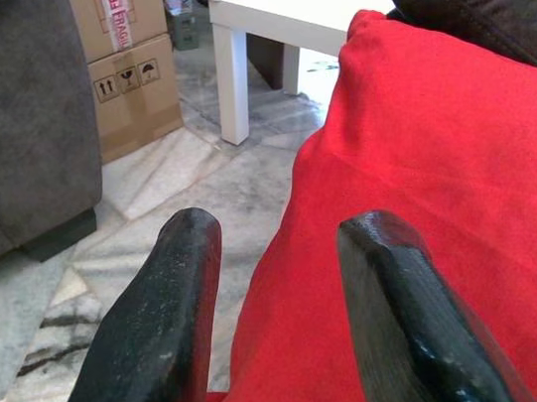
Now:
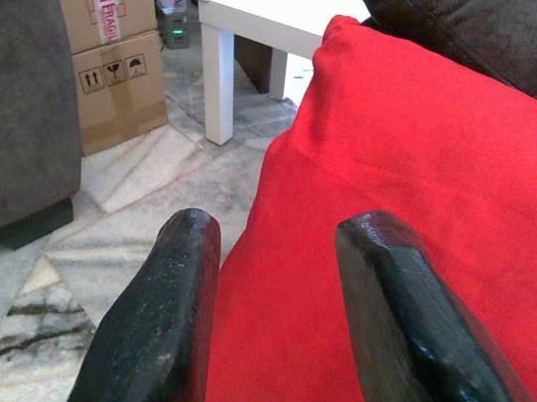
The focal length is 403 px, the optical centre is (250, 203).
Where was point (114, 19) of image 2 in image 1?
[125, 26]
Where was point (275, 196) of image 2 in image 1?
[311, 202]
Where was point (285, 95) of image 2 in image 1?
[299, 90]
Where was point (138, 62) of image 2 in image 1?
[151, 66]
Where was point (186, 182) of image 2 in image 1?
[205, 184]
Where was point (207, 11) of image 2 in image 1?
[219, 11]
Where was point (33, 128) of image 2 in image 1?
[54, 142]
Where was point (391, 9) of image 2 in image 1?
[420, 1]
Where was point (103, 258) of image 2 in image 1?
[129, 266]
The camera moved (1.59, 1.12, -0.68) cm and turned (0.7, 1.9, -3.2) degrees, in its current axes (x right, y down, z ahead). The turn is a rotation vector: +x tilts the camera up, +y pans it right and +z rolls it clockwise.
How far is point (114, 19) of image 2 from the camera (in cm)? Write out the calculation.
Same point in image 1: (125, 26)
Lens distortion: small
With the camera's turn undone = (125, 26) rotated by (-0.7, -1.9, 3.2) degrees = (121, 23)
Parallax in x = 121 - 114 = 7 px, too small to triangulate
Estimated depth: about 79.8 cm
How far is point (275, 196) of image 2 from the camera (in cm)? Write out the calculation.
Same point in image 1: (311, 202)
Lens distortion: small
With the camera's turn undone = (311, 202) rotated by (-0.7, -1.9, 3.2) degrees = (297, 210)
Parallax in x = 297 - 275 = 22 px
Pixels from centre = 297 - 250 = 47 px
Depth = (focal length * move right - pixels from centre * move ahead) / parallax = (403 * 1.59 - 47 * (-0.68)) / 22 = (640.77 - (-31.96)) / 22 = 672.73 / 22 = 30.6 cm
